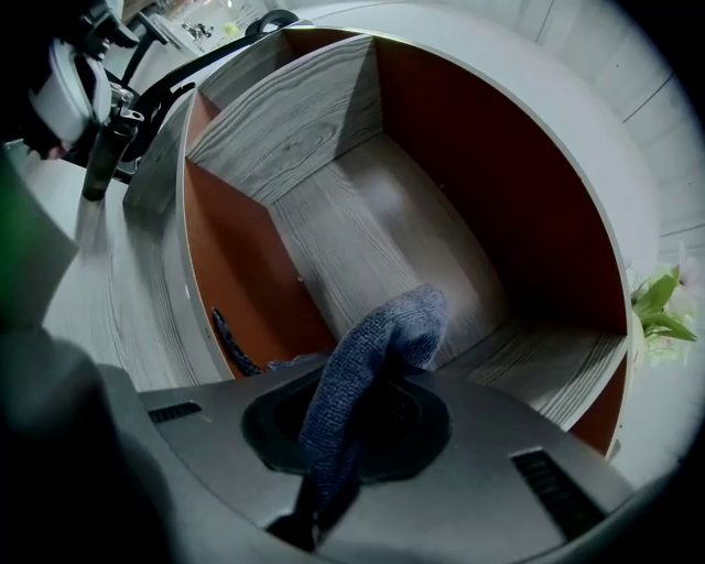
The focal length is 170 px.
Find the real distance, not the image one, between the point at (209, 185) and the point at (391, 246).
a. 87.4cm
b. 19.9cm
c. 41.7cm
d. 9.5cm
b.
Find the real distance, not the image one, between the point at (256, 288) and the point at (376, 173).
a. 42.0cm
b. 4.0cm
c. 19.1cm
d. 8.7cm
c.
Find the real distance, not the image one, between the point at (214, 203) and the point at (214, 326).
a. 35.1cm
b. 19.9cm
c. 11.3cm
c.
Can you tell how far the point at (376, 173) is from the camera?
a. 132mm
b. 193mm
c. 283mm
b.
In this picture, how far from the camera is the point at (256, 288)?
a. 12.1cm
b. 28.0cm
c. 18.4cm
a.
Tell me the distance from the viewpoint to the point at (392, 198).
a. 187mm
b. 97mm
a.
